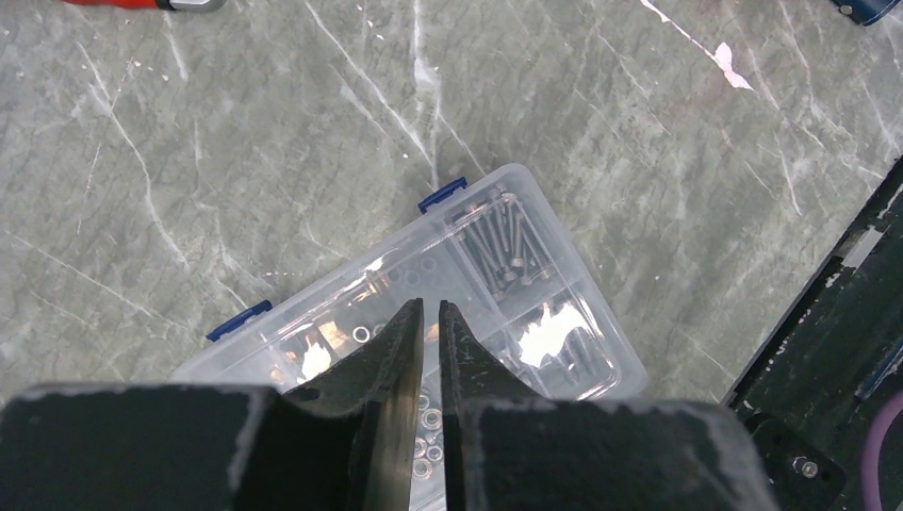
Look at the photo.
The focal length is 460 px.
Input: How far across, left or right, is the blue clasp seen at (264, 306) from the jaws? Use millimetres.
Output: I'd say 88 millimetres to the left.
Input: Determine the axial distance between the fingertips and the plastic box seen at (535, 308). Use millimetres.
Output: Around 54 millimetres to go.
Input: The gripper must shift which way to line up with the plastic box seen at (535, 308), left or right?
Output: The plastic box seen at (535, 308)? right.
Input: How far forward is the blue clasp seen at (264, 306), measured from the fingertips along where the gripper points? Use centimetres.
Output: Close to 4.6 centimetres.
